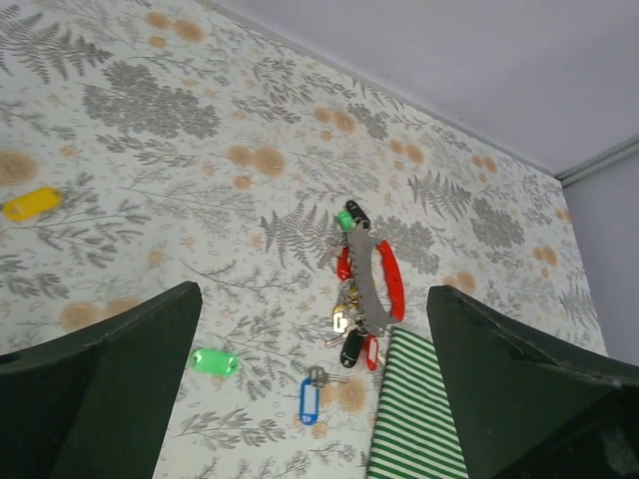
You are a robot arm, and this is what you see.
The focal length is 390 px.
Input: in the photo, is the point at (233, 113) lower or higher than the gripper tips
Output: In the photo, the point at (233, 113) appears higher than the gripper tips.
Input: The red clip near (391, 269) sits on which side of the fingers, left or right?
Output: That's right.
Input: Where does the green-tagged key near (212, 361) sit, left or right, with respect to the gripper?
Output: I'm going with left.
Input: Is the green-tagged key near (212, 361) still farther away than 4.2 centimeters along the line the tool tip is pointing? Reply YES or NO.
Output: YES.
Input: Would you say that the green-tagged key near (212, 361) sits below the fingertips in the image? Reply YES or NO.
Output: YES.
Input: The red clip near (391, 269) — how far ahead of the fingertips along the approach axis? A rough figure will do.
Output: 24 centimeters along the approach axis.
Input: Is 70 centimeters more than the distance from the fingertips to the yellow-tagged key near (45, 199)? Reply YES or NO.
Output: YES.
